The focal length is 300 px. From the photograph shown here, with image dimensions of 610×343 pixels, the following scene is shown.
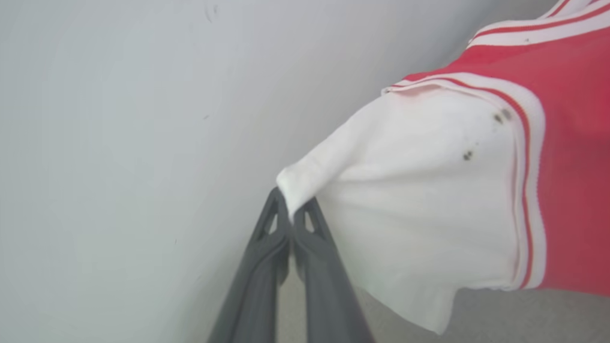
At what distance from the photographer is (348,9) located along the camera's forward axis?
436 mm

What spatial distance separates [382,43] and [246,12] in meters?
0.242

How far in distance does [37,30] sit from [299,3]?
11.84 inches

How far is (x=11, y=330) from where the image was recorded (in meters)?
0.459

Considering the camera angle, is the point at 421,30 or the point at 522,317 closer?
the point at 522,317

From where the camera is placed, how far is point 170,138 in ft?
1.391

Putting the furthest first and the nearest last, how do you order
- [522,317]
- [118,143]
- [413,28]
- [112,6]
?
[413,28], [118,143], [112,6], [522,317]

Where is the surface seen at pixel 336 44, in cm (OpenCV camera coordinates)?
(5.0, -20.0, 45.9)

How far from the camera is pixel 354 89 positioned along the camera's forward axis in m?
0.528

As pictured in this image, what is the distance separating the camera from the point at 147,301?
53.7cm

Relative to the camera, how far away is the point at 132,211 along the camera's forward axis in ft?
1.516

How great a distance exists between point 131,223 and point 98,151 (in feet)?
0.462

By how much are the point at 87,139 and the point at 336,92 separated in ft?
1.228

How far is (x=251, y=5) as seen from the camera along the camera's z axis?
0.373 meters

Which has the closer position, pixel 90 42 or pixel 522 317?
pixel 522 317

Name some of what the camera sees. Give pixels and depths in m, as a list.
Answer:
- pale wall [74,146]: 0.370 m

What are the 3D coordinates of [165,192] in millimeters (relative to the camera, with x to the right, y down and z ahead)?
(-222, 34, 470)

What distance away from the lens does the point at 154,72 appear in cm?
36.5
